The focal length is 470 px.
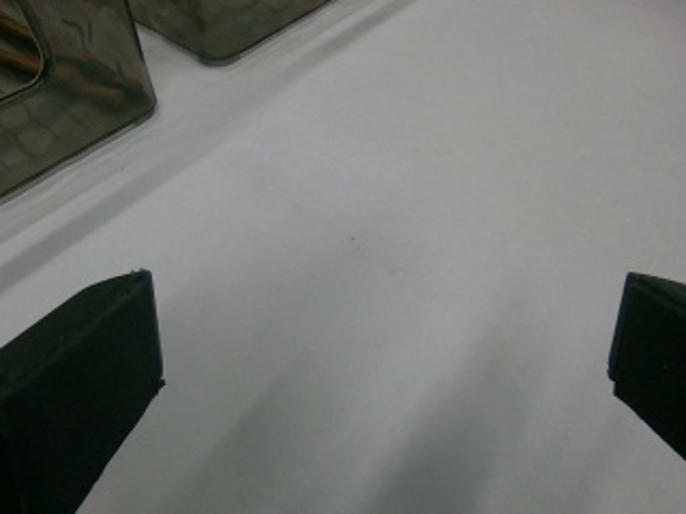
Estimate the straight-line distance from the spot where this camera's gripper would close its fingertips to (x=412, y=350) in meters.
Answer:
0.03

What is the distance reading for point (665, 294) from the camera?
7.4cm

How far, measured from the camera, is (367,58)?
0.718ft

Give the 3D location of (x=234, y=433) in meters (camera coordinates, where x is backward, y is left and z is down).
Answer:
(-0.121, 0.028, 0.046)

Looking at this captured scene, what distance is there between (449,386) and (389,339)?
2.2cm

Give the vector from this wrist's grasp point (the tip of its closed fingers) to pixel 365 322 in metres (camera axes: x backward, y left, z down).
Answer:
(-0.029, 0.003, 0.012)

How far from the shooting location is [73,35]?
14.4 cm

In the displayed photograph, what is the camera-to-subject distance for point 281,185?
0.560 feet

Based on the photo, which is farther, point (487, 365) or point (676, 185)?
point (676, 185)

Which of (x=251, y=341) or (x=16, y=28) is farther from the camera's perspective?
(x=16, y=28)

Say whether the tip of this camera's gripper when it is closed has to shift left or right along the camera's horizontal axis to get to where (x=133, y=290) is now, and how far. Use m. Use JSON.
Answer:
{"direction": "left", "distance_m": 0.044}

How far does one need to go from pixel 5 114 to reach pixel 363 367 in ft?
0.44

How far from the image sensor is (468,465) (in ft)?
0.40

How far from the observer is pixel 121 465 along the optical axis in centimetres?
11.5

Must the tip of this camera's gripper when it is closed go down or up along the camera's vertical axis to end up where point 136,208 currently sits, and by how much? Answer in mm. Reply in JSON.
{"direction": "up", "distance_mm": 24}

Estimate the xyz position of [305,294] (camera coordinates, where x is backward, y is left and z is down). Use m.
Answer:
(-0.146, 0.012, 0.012)

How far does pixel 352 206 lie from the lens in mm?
167

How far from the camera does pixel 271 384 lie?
129 millimetres

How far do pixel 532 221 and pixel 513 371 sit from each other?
0.06 m

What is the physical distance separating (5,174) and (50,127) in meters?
0.02

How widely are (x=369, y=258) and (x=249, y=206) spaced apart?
0.152 ft

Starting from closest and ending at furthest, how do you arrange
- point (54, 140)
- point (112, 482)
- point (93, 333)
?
point (93, 333) < point (112, 482) < point (54, 140)

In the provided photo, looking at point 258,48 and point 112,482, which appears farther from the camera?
point 258,48

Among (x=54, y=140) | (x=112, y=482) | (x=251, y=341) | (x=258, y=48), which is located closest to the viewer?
(x=112, y=482)

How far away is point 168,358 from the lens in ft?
0.43

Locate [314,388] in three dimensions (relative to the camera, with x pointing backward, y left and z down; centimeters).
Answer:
(-13.0, 0.8, 3.7)

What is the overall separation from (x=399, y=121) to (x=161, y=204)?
10.1 cm
